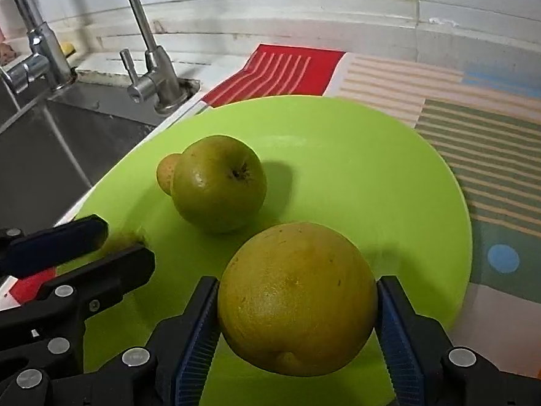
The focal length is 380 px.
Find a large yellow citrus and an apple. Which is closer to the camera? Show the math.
Large yellow citrus: pixel (298, 306), depth ≈ 9.3 cm
Apple: pixel (218, 183), depth ≈ 17.6 cm
Compare the depths: 9.3 < 17.6
Closer: large yellow citrus
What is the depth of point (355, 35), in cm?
30.5
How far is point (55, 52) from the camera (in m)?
0.46
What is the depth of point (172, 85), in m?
0.35
